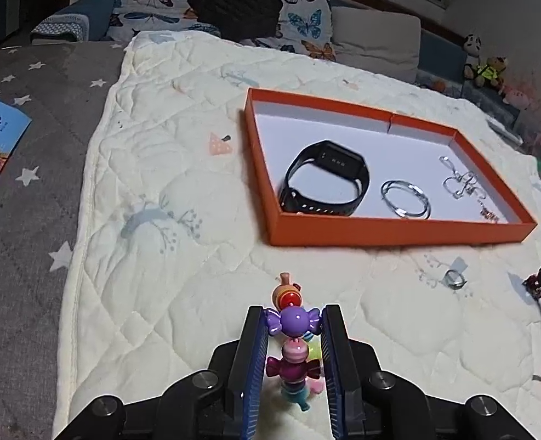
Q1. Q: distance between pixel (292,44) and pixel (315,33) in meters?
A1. 0.19

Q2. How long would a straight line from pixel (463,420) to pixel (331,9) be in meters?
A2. 1.92

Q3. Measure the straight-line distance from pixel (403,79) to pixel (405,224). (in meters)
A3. 1.87

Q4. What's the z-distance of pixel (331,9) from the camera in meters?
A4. 1.55

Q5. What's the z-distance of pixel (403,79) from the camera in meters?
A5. 1.77

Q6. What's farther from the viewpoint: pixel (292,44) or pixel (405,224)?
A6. pixel (292,44)

